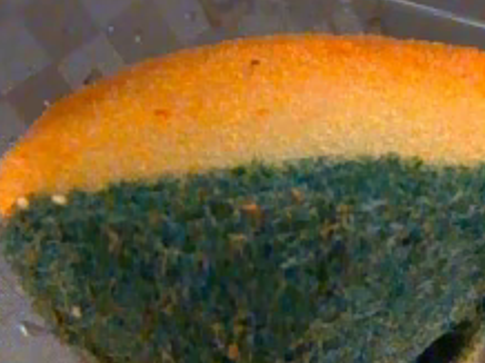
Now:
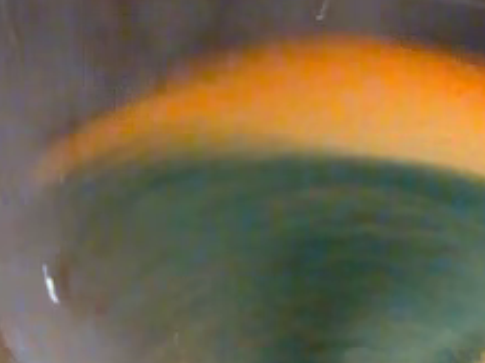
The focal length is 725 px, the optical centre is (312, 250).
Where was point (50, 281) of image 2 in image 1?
hidden
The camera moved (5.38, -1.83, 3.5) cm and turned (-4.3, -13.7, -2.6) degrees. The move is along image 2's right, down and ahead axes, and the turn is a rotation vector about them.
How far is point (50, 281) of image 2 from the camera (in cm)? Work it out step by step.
Match in image 1: hidden, so can't triangulate
Depth by eye ≈ 13.2 cm
